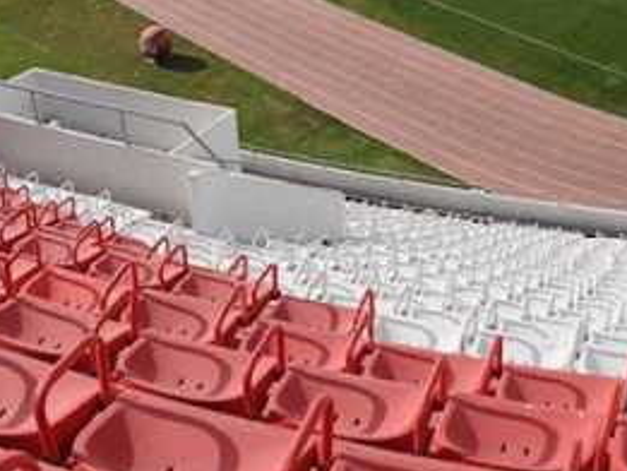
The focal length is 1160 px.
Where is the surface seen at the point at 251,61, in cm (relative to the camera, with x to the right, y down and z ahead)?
(-139, -423, 2855)

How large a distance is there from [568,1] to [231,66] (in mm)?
9225

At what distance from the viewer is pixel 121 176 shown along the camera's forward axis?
14763 millimetres

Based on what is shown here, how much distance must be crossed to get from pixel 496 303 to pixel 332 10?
2131cm

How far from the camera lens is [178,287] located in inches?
340

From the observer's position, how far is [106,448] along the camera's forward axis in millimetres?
4698

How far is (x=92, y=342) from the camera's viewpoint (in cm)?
516

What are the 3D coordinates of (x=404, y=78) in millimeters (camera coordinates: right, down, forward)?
(2256, -3760, 27611)

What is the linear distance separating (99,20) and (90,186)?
16511 mm

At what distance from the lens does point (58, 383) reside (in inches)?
202

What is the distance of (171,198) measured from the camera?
47.0 feet

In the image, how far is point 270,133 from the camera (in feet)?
84.1

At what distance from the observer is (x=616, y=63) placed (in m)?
27.5

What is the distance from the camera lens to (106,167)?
14787 mm

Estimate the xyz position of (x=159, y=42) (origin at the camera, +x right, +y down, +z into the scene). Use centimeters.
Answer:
(-353, -462, 2843)
